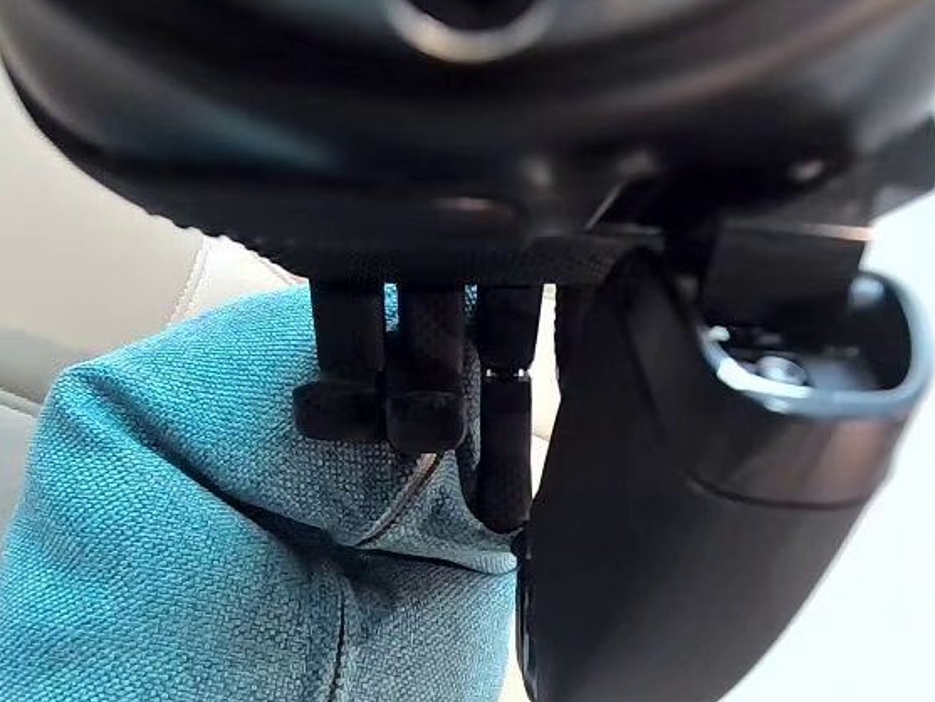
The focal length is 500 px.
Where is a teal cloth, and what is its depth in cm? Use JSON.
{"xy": [161, 640], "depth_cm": 10.2}
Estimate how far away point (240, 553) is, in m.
0.112
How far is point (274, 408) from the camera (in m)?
0.113
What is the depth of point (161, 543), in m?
0.108
